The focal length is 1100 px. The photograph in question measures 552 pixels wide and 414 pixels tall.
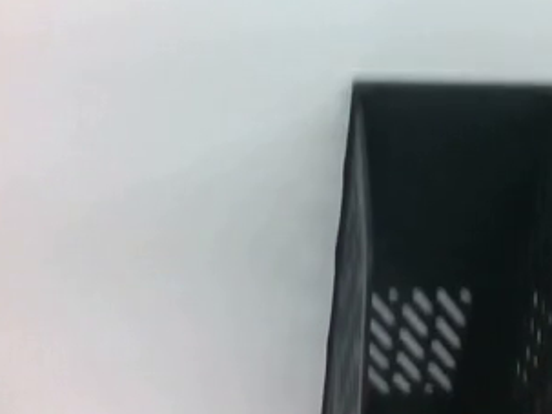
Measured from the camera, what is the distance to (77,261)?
533mm

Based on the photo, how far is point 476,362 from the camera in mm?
570

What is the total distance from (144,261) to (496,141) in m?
0.179

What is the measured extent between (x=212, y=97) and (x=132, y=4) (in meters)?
0.054

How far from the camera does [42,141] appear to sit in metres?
0.478

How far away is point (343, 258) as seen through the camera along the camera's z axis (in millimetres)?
489

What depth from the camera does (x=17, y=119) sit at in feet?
1.542

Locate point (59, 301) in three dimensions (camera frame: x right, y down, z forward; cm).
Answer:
(-10.5, 4.6, 55.3)

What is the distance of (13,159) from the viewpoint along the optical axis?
48.6cm

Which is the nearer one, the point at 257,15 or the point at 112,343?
the point at 257,15

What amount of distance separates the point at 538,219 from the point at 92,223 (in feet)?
0.661

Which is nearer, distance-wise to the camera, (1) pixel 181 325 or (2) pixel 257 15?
(2) pixel 257 15

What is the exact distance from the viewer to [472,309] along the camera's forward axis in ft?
1.780

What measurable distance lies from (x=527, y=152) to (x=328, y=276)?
0.125m

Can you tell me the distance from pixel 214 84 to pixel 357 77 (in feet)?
0.194

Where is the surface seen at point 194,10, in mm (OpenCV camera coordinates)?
(-32, -76, 428)

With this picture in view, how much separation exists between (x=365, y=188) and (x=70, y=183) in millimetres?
148

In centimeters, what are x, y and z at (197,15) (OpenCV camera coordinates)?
(-3.0, -7.5, 43.0)

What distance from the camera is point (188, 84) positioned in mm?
454

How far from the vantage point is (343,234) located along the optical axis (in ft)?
1.602
